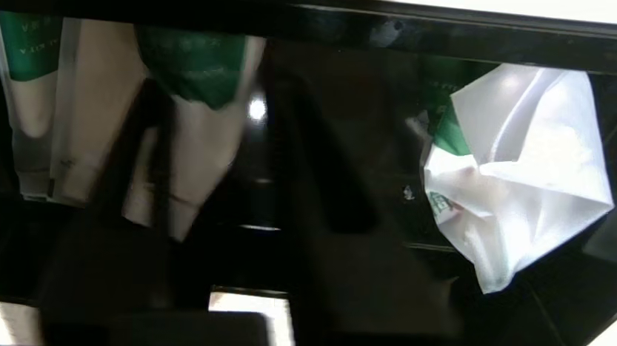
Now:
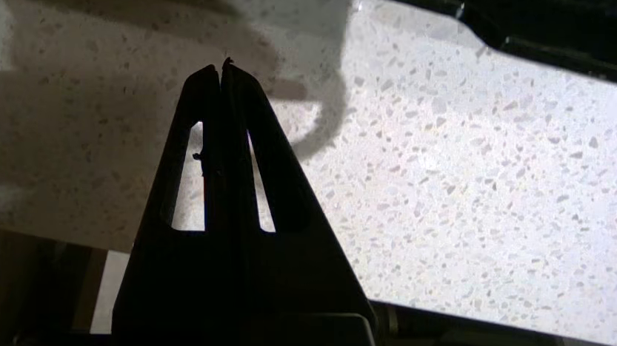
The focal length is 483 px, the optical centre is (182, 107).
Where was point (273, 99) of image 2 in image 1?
hidden
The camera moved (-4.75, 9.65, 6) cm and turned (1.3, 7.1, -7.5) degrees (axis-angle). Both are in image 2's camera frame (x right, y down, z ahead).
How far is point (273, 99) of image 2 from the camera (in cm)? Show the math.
Same point in image 1: hidden, so can't triangulate
Depth by eye ≈ 17.7 cm
